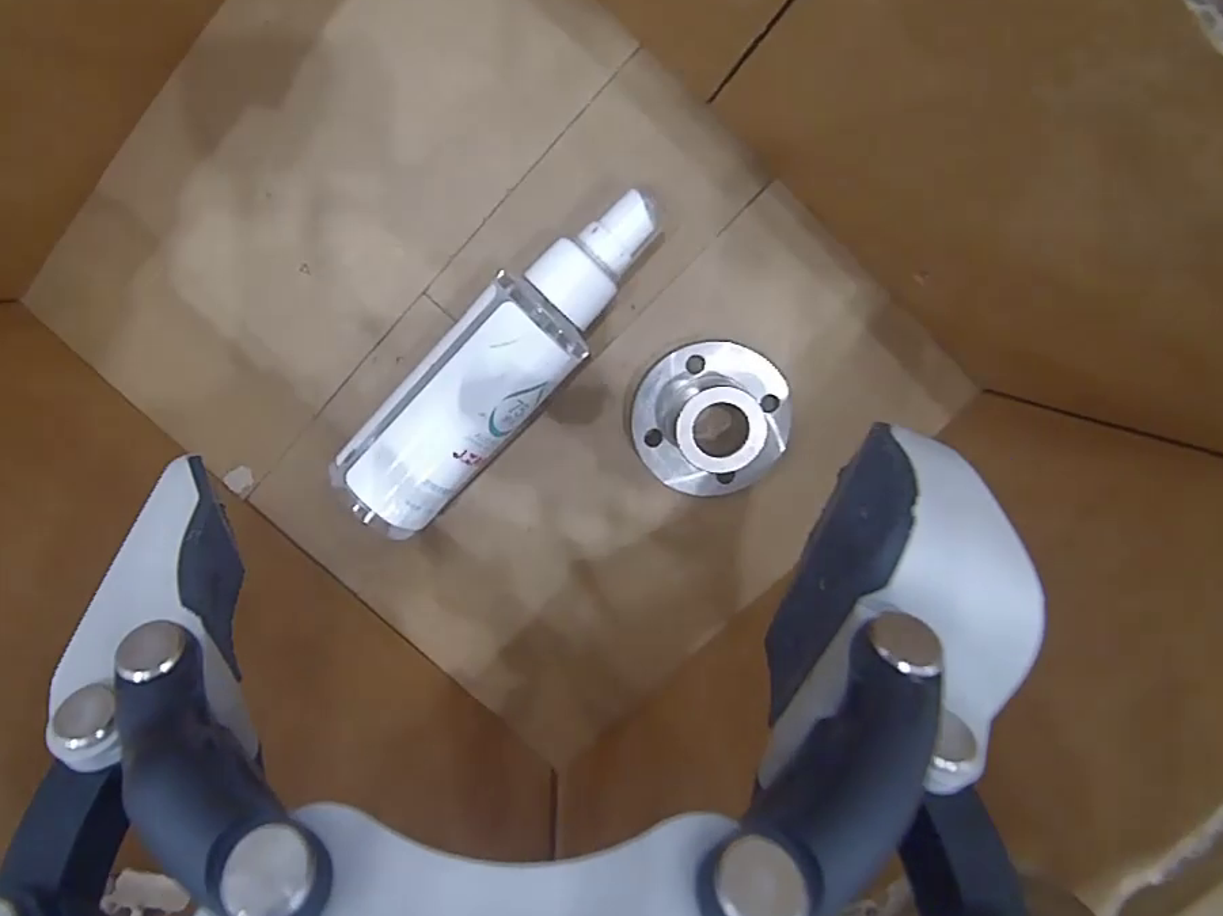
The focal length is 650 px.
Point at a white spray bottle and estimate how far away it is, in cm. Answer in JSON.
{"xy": [486, 383], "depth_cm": 20.6}
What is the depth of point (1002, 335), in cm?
18.4
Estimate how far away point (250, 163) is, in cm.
22.8
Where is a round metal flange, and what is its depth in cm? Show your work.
Position in the image: (714, 415)
Edges: (658, 480), (763, 356)
Size in the image = sqrt((763 - 658)^2 + (480 - 356)^2) = 162 px
Actual size ≈ 5.8 cm
Depth = focal length * actual size / size in the image = 650 * 5.8 / 162 = 23.3 cm
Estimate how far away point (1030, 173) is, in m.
0.12
